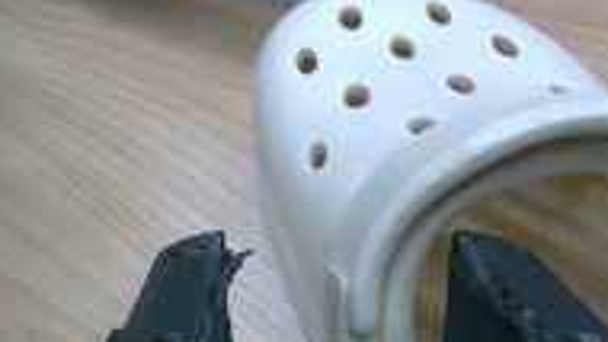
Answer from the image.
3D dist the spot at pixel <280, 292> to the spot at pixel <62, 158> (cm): 12.2
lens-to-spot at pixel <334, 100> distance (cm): 18.1
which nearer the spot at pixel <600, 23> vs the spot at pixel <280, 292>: spot at pixel <280, 292>
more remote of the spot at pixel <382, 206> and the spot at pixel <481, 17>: spot at pixel <481, 17>
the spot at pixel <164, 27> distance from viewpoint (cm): 33.2
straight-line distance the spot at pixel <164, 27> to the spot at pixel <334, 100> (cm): 17.4
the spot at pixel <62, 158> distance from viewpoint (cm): 28.9
